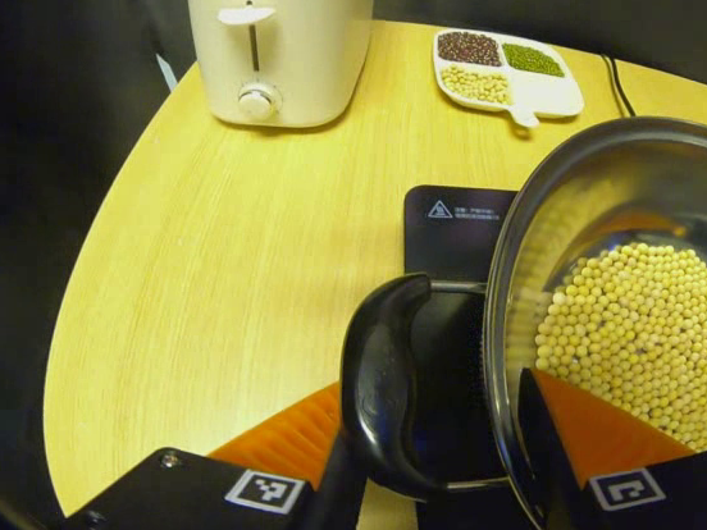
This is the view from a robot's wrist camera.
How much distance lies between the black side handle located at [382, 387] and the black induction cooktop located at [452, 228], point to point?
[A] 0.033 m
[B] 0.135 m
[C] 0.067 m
B
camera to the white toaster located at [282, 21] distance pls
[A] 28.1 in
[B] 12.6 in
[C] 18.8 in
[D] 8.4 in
D
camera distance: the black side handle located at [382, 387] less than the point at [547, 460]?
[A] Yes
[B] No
B
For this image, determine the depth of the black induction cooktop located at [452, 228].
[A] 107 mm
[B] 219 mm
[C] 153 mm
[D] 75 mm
B
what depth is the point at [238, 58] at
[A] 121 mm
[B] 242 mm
B
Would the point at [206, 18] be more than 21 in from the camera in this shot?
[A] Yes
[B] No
B
